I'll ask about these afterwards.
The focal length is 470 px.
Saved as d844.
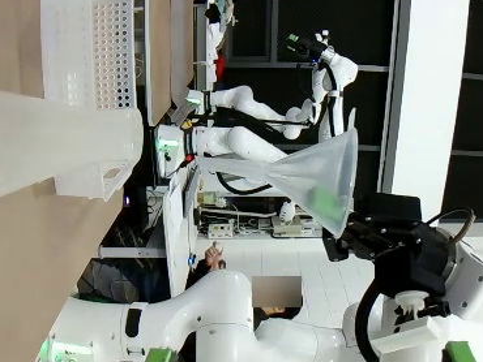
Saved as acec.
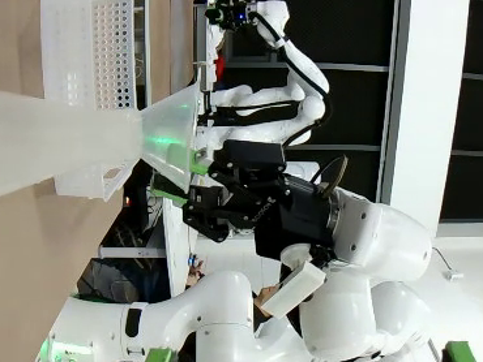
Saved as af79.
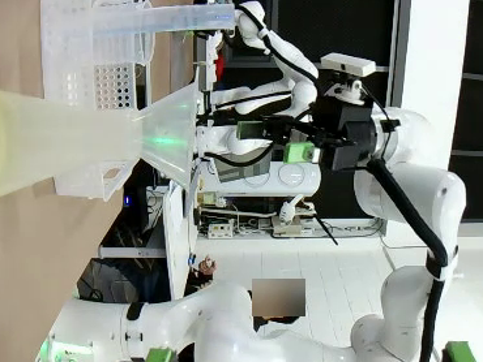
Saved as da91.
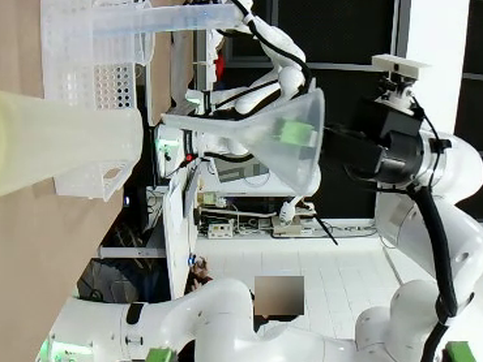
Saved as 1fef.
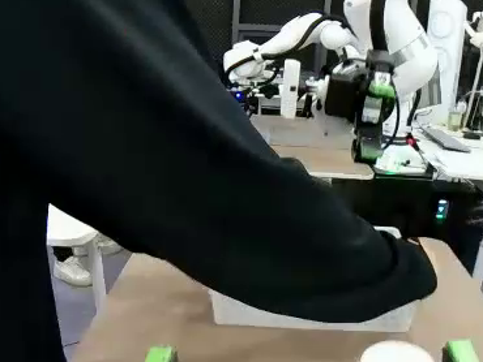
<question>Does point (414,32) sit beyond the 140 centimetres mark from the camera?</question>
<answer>nope</answer>
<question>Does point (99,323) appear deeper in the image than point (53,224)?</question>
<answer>nope</answer>
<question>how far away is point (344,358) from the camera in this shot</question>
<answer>54 centimetres</answer>
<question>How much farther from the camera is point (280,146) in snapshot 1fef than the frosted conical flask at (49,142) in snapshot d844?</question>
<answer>169 centimetres</answer>
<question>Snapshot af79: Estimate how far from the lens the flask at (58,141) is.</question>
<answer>42 centimetres</answer>
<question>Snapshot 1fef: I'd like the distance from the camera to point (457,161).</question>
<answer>195 centimetres</answer>
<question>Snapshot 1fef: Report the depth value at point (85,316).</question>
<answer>214 centimetres</answer>
